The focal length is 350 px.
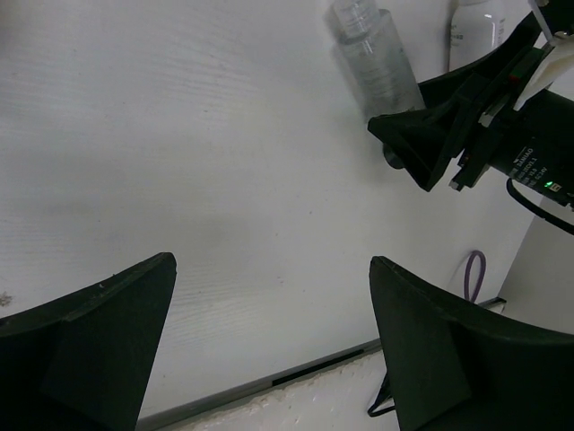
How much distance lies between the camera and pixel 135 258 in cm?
24.3

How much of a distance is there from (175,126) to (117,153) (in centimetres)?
3.9

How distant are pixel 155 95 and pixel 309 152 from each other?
0.132 metres

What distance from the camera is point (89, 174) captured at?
20.6cm

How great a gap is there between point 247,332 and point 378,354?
263 mm

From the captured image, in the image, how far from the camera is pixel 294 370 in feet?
1.343

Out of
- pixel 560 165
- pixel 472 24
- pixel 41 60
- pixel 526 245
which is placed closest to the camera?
pixel 41 60

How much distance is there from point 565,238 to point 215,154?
2.554ft

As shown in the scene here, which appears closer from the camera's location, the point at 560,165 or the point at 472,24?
the point at 560,165

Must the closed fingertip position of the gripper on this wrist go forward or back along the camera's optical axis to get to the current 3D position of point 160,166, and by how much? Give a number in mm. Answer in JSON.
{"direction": "forward", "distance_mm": 79}

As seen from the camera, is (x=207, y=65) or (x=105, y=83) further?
(x=207, y=65)

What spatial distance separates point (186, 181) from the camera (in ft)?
0.796

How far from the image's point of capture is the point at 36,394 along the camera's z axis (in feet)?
0.225

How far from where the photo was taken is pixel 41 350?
2.74 inches

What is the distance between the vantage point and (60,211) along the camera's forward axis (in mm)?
204

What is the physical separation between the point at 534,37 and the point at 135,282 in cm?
26.3

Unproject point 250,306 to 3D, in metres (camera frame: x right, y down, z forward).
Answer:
(-0.030, 0.079, 0.325)

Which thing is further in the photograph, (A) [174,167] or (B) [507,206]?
(B) [507,206]

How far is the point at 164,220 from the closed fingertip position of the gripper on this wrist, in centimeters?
12.3

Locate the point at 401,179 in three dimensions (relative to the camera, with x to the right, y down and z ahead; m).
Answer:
(0.129, -0.046, 0.383)

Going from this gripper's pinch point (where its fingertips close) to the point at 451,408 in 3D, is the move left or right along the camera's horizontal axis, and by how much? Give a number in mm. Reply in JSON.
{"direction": "right", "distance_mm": 43}

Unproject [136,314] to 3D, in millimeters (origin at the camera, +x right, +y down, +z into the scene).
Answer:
(-47, 30, 113)

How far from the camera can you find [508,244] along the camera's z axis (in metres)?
0.652

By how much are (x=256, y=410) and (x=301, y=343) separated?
9.0 cm

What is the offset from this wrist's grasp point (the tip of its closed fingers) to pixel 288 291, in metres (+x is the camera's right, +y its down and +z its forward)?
(0.010, 0.052, 0.197)

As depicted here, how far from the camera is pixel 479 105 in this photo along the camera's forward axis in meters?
0.195

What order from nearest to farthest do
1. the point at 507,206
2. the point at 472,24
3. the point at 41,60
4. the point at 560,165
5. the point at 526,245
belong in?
1. the point at 41,60
2. the point at 560,165
3. the point at 472,24
4. the point at 507,206
5. the point at 526,245
